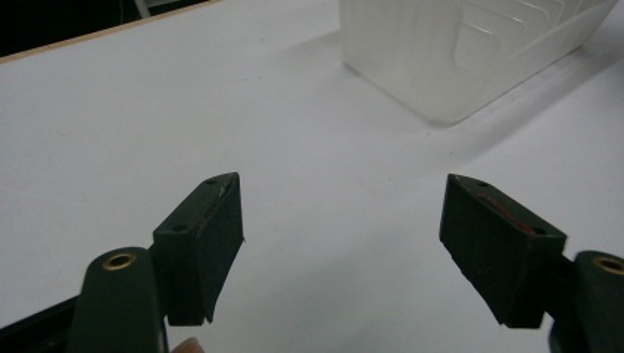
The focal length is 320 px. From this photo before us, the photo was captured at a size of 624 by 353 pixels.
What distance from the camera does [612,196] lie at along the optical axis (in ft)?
0.646

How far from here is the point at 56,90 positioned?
28.9cm

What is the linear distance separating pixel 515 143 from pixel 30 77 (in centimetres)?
43.0

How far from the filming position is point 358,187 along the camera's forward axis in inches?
8.17

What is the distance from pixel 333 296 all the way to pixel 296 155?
0.102 m

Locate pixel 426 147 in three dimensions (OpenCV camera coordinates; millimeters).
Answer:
(81, -21, 228)

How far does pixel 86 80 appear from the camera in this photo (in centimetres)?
29.9

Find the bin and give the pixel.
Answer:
(456, 50)

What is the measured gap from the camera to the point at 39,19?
4.176 ft

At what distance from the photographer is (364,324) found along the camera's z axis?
154mm

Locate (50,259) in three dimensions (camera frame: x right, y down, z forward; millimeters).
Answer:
(-151, 48, 183)

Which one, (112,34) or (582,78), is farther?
(112,34)

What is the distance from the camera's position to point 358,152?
0.744ft

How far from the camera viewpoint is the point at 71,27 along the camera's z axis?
128.5 centimetres

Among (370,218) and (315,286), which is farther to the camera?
(370,218)

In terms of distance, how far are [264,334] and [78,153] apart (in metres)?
0.196

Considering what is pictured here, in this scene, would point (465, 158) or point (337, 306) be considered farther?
point (465, 158)

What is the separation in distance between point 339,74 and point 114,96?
0.660ft
